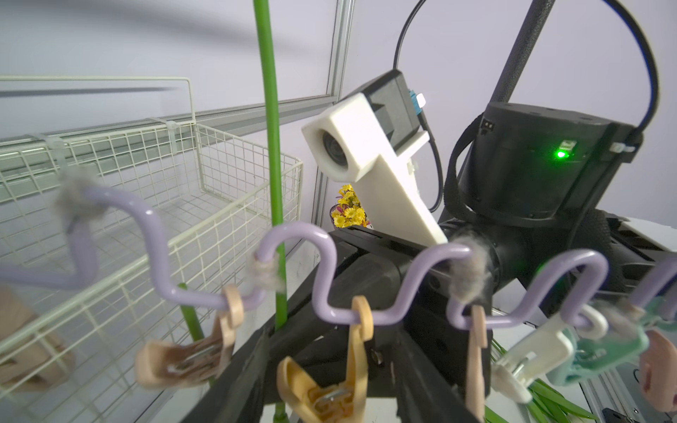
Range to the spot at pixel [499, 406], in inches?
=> about 17.6 in
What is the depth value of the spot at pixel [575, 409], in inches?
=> about 16.8 in
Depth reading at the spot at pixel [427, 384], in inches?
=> about 2.7 in
